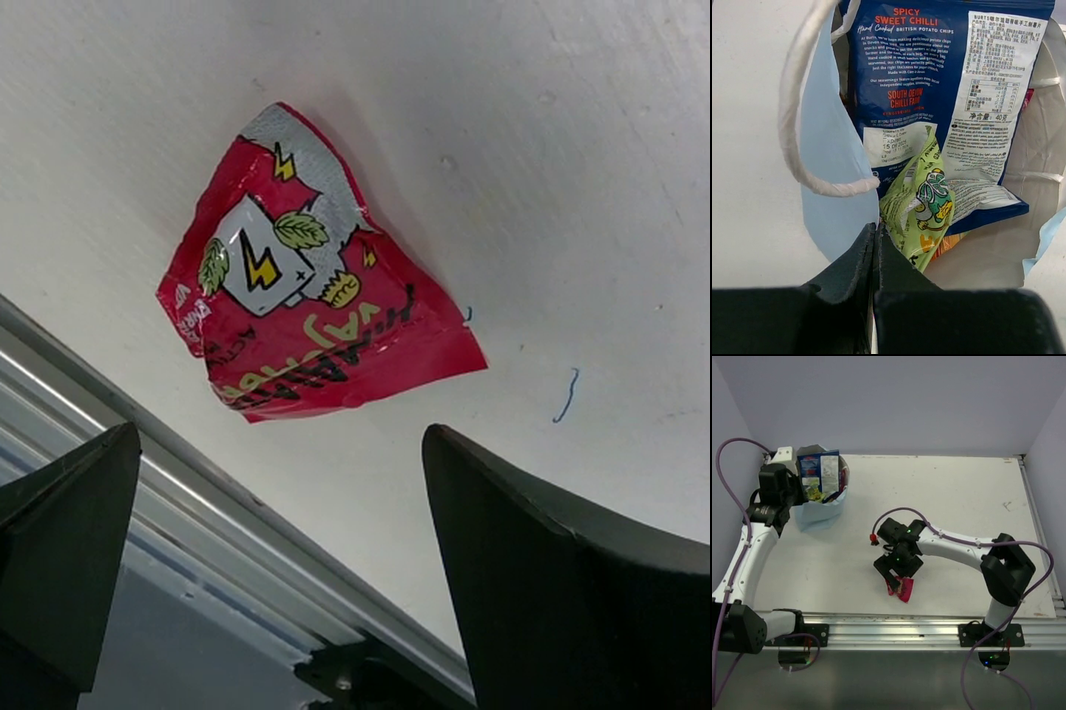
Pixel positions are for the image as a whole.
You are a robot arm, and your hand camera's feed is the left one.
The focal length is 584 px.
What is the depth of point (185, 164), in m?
0.160
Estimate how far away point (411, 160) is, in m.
0.145
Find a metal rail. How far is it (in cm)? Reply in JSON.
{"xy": [23, 392], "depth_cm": 23.9}
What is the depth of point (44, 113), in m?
0.159
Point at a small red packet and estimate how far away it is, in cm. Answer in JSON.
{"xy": [303, 317], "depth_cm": 15.5}
